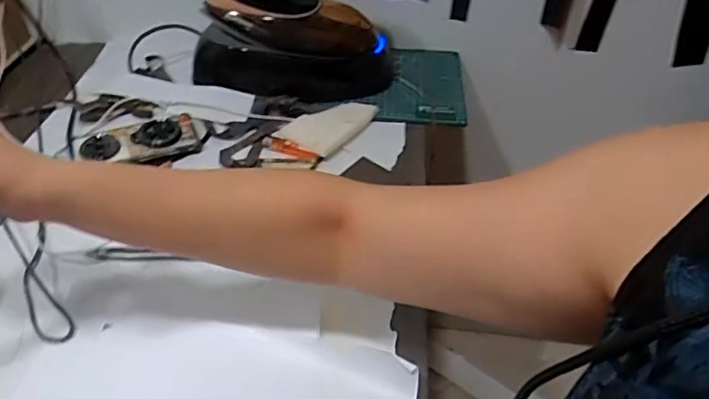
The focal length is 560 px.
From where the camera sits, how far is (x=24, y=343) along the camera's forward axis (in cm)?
49.0

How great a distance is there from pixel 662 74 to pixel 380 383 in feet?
2.52

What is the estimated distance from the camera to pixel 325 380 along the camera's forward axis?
478 mm

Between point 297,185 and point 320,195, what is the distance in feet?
0.06

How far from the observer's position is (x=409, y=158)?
0.81m

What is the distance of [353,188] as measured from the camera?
417 millimetres

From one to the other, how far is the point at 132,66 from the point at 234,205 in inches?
22.61

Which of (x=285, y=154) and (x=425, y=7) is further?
(x=425, y=7)

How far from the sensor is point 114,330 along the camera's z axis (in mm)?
511

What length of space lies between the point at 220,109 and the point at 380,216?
0.47m

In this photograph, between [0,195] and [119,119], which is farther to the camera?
[119,119]

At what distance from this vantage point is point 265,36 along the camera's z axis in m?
0.78

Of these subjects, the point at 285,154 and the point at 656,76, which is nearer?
the point at 285,154

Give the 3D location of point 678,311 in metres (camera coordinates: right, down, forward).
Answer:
(0.116, 0.040, 0.225)

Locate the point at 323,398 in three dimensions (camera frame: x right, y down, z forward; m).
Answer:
(-0.028, 0.165, 0.472)

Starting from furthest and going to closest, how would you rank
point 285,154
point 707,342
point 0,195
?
1. point 285,154
2. point 0,195
3. point 707,342

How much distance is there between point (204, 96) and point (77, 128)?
0.19 meters

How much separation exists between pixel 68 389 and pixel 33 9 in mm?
760

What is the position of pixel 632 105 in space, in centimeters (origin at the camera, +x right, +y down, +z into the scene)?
(44.9, -15.7, 99.3)

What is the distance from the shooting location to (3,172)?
340 millimetres

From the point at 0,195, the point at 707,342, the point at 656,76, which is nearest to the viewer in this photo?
the point at 707,342

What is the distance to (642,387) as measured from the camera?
23.1 cm

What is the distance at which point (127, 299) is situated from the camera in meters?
0.53
